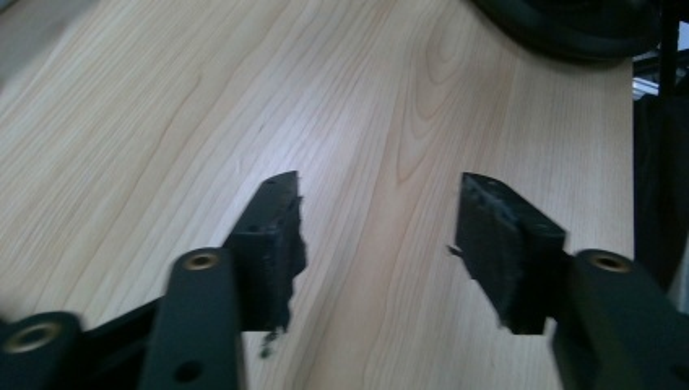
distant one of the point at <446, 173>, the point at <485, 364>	the point at <446, 173>
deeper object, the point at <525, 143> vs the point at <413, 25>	the point at <413, 25>
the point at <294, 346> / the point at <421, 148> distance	4.8 in
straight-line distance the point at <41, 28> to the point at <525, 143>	11.5 in
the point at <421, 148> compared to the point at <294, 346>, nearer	the point at <294, 346>
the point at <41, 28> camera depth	8.1 in
